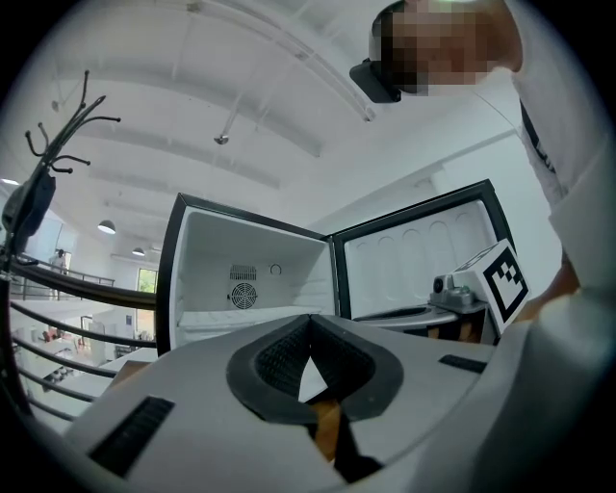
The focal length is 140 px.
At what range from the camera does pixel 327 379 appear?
0.08 metres

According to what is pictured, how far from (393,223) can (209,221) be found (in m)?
0.41

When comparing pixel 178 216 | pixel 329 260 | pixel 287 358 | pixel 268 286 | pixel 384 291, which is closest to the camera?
pixel 287 358

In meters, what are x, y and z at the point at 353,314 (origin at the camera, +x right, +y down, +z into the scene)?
(0.117, 0.182, 0.355)

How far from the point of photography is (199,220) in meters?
0.26

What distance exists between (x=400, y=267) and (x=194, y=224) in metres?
0.47

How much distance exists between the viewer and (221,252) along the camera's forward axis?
0.43 meters

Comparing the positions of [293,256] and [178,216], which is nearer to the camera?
[178,216]

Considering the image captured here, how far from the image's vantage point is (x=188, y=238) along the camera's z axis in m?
0.29

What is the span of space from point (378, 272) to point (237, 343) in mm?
339

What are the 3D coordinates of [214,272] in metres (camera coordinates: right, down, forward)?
(-0.303, 0.083, 0.411)

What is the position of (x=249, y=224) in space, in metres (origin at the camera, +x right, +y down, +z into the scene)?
(-0.134, -0.047, 0.311)

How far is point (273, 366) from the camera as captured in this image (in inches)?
2.54

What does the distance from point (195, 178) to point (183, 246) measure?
3235 millimetres

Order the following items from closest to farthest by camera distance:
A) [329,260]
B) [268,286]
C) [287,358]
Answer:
[287,358], [329,260], [268,286]

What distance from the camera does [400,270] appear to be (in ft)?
0.96

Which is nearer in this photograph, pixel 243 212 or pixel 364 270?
pixel 243 212

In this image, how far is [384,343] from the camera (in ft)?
0.20

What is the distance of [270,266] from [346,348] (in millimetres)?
516

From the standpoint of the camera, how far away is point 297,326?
0.09 metres

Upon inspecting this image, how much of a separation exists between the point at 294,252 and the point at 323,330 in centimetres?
42.8

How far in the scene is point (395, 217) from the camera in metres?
0.30

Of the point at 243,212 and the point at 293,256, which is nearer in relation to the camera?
the point at 243,212
